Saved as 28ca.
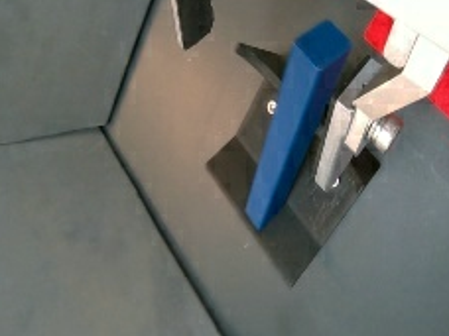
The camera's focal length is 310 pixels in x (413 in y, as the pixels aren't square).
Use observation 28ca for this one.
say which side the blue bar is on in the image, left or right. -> Right.
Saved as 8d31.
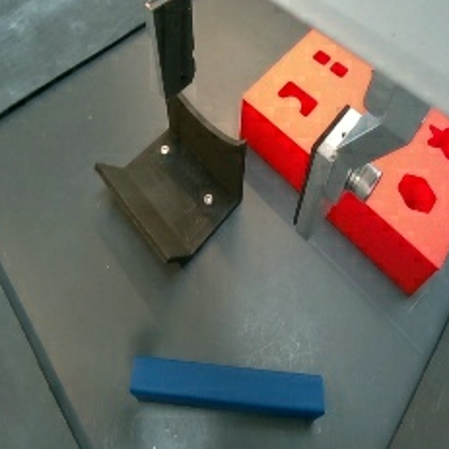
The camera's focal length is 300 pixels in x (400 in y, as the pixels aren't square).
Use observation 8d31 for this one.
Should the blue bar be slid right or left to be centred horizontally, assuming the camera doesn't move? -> Right.
